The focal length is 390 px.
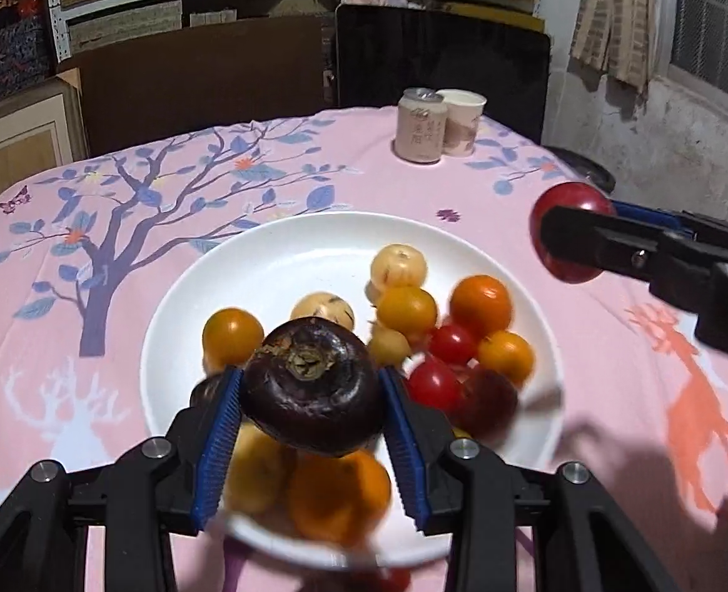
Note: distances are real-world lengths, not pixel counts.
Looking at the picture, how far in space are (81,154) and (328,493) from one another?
4.176 feet

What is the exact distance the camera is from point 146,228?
13.16 inches

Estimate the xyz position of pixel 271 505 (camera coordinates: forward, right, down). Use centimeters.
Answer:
(15.4, -3.9, 9.7)

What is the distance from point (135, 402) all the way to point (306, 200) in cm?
26.5

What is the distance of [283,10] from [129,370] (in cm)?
133.4

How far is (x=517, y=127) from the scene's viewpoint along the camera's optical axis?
1.499m

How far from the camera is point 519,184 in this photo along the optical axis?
0.462 metres

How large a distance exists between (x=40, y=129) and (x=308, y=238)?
3.877ft

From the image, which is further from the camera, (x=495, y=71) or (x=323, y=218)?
(x=495, y=71)

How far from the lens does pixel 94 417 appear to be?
0.192 metres

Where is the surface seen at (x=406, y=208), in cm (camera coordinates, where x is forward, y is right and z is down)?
(40.2, 4.7, -9.3)

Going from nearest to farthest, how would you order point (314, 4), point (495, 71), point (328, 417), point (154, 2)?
point (328, 417), point (154, 2), point (314, 4), point (495, 71)

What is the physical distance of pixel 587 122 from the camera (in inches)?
54.03

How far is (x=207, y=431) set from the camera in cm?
8.2

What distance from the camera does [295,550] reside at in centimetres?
13.4

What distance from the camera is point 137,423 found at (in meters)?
0.197

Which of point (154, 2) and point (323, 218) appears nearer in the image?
point (323, 218)
